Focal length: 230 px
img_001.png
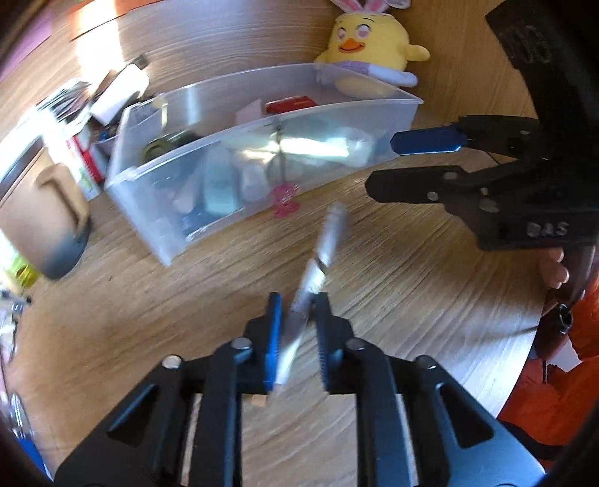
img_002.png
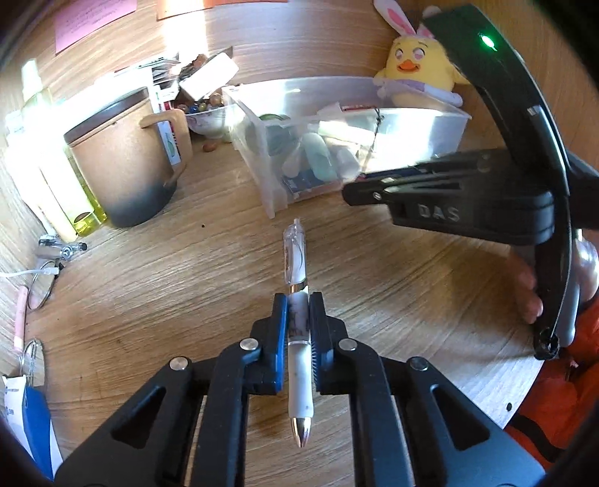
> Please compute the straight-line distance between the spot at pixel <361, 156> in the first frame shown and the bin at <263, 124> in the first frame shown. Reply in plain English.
The segment joining the spot at pixel <361, 156> in the first frame shown and the bin at <263, 124> in the first frame shown has a length of 11.2 cm.
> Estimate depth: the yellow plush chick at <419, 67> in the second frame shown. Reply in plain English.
Along the camera's viewing axis, the yellow plush chick at <419, 67> in the second frame shown is 27.5 cm out.
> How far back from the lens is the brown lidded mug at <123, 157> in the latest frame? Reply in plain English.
From the lens, the brown lidded mug at <123, 157> in the latest frame is about 13.2 cm away.
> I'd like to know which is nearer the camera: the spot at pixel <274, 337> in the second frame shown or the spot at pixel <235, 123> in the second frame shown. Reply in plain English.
Measured from the camera, the closer of the spot at pixel <274, 337> in the second frame shown and the spot at pixel <235, 123> in the second frame shown is the spot at pixel <274, 337> in the second frame shown.
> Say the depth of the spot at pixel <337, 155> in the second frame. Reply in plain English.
The spot at pixel <337, 155> in the second frame is at a depth of 16.5 cm.
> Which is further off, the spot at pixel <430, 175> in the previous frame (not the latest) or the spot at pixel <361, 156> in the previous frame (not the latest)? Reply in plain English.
Looking at the spot at pixel <430, 175> in the previous frame (not the latest) and the spot at pixel <361, 156> in the previous frame (not the latest), the one further back is the spot at pixel <361, 156> in the previous frame (not the latest).
